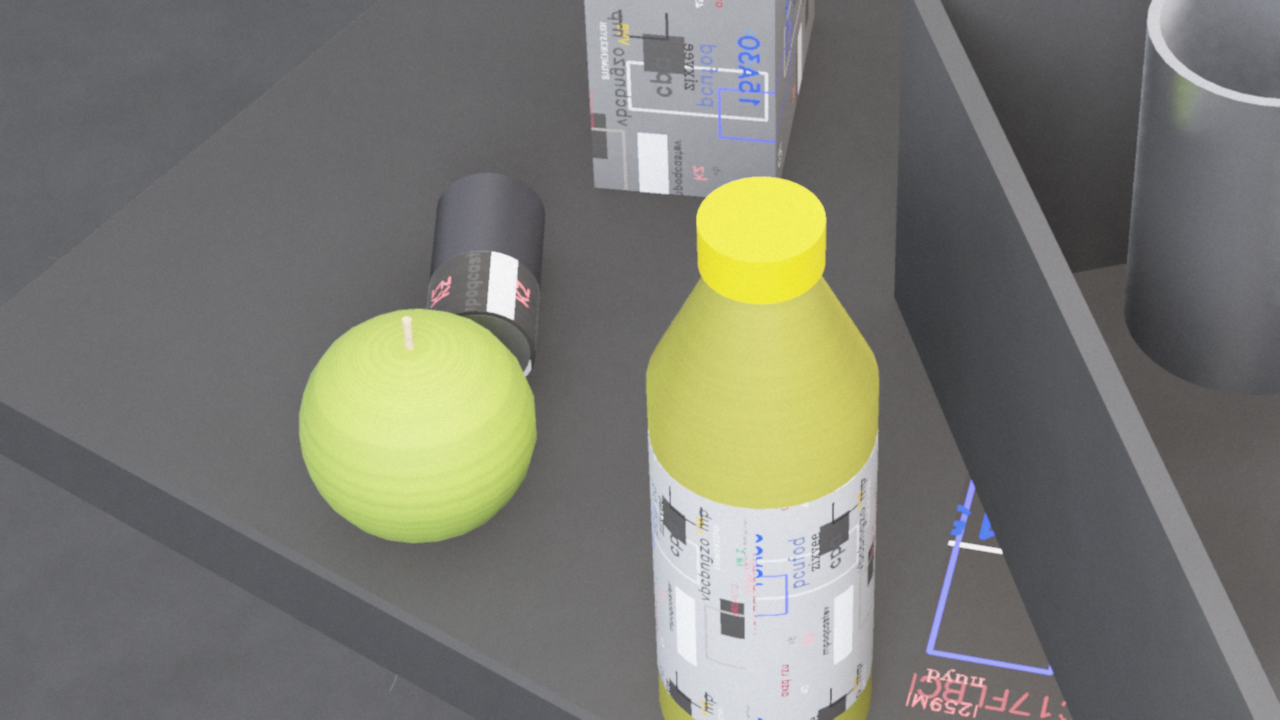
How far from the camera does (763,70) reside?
1007mm

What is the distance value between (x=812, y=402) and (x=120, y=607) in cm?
128.1

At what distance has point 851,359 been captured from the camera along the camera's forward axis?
0.805m

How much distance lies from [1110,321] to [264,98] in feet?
0.939

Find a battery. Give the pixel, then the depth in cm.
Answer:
(490, 259), 98.0 cm

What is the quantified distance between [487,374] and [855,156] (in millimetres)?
193

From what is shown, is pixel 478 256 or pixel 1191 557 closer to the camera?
pixel 1191 557

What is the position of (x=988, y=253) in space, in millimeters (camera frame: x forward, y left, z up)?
(890, -92, 28)

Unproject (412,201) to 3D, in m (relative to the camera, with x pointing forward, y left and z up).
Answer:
(1.050, 0.071, 0.049)

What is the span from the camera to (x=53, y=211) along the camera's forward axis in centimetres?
228.3

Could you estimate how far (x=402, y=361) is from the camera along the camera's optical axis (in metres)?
0.910

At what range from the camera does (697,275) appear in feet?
3.349

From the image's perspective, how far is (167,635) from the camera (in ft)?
6.572

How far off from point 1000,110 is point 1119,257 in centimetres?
7.7

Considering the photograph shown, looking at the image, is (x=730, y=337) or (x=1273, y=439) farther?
(x=1273, y=439)

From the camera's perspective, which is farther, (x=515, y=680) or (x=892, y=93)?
(x=892, y=93)

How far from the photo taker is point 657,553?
0.851m

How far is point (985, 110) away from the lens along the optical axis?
2.905 ft
